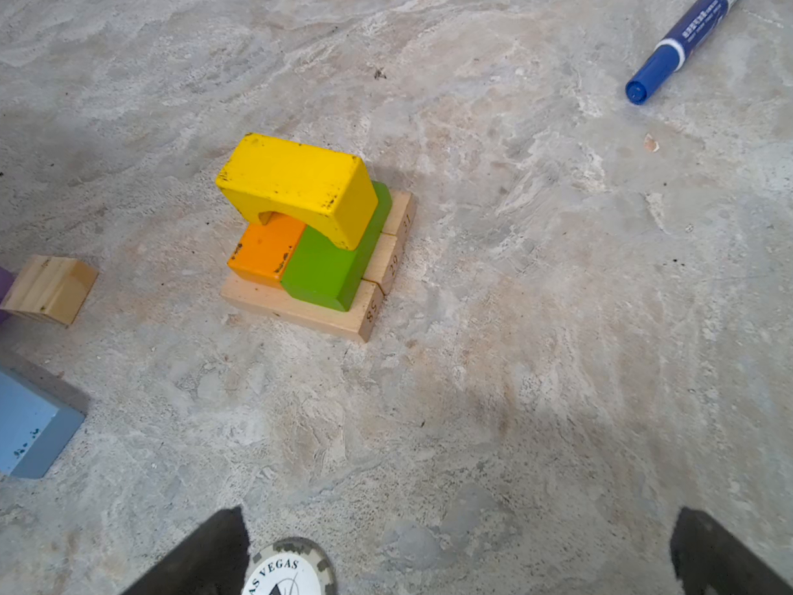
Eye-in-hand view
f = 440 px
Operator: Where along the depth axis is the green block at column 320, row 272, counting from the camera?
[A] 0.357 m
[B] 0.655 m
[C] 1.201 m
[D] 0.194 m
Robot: [D] 0.194 m
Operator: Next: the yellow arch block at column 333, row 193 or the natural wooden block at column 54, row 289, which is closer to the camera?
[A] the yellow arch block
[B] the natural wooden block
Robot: [A] the yellow arch block
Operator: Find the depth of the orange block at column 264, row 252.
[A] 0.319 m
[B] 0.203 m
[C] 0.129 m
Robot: [B] 0.203 m
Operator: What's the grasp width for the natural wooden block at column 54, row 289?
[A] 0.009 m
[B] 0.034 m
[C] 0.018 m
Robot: [B] 0.034 m
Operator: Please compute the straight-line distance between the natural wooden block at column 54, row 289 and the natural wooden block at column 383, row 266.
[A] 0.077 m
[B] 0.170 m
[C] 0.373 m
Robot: [B] 0.170 m
